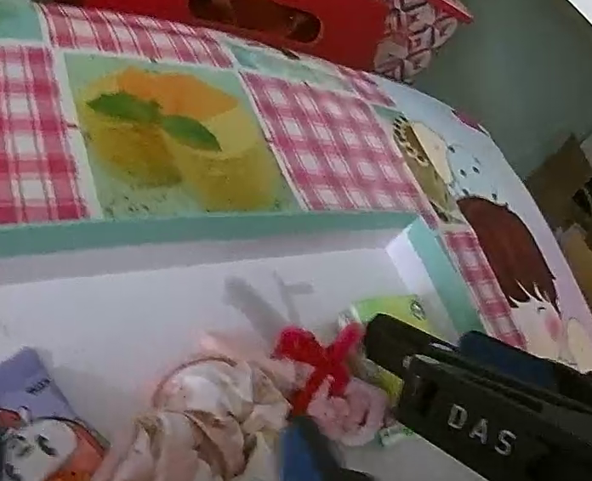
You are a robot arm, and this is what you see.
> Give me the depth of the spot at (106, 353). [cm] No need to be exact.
~17 cm
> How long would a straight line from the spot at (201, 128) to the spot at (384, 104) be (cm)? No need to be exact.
~21 cm
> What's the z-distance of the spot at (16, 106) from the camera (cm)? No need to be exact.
~21 cm
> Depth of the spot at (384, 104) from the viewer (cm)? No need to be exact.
~43 cm
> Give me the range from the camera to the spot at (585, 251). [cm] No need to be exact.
~65 cm
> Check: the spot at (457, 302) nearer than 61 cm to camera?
yes
